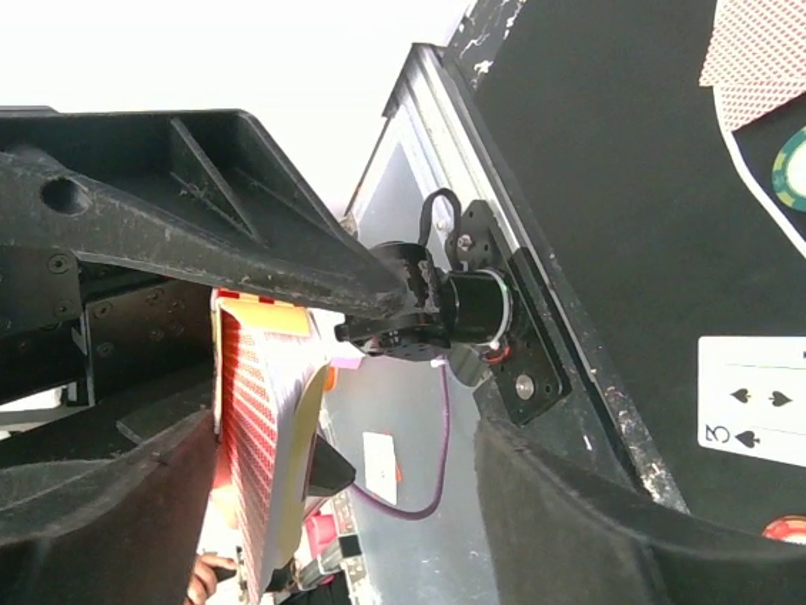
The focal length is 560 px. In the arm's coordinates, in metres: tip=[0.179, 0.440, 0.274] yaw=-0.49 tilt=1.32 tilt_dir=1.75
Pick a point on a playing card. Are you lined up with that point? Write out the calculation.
Playing card: pixel (751, 377)
Spot straight below the gripper: right of the picture
Offset right in the picture ≈ -0.054 m
Offset up in the picture ≈ 0.005 m
Picture right, in the arm's axes = (cos(yaw), sin(yaw)) = (cos(-0.49), sin(-0.49)) = (0.882, -0.471)
Picture up, in the arm's axes = (-sin(yaw), cos(yaw)) = (0.471, 0.882)
Move = offset right * picture right + offset up * picture up = -0.054 * (0.882, -0.471) + 0.005 * (0.471, 0.882) = (-0.045, 0.030) m
Goal = tip + move = (0.179, 0.440) + (-0.045, 0.030) = (0.134, 0.470) m
Length of the move = sqrt((-0.045)^2 + 0.030^2) = 0.054 m
Lined up (within 0.02 m)? 0.054 >= 0.02, so no
